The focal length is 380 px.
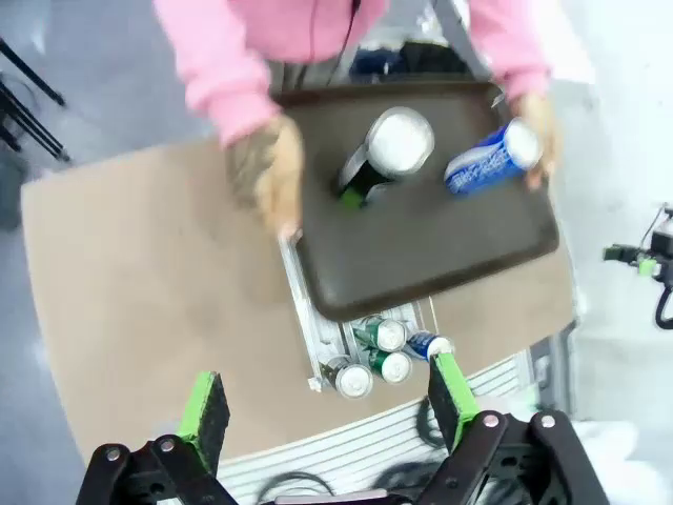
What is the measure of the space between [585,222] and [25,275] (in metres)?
2.77

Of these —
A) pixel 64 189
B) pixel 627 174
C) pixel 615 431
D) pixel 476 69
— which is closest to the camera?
pixel 64 189

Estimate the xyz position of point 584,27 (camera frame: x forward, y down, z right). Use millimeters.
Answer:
(1326, -1116, 1206)

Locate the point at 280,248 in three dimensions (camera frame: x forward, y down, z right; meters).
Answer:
(0.678, -0.015, -0.100)

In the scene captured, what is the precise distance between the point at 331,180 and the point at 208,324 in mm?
322

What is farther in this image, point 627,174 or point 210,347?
point 627,174

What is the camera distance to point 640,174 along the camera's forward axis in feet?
4.36

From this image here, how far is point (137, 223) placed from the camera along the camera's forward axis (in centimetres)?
61.1

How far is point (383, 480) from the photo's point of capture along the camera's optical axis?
83.3 cm

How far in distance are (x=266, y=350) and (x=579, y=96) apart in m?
1.91

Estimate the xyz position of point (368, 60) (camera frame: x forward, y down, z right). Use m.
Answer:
(1.586, -0.901, 0.149)

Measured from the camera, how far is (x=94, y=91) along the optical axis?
138.8 cm

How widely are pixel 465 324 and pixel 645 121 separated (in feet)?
4.59

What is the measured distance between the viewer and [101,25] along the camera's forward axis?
141.1cm

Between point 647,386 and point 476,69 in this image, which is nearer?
point 647,386

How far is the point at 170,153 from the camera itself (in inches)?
25.05

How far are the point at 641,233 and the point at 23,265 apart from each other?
2.82 meters

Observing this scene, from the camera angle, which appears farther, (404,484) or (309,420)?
(404,484)

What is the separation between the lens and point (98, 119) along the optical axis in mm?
1391

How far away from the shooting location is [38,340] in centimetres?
123.9

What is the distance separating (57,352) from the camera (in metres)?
0.55

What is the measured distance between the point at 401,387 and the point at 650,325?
1.61m

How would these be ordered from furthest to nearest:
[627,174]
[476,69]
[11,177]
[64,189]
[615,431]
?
[476,69]
[627,174]
[11,177]
[615,431]
[64,189]
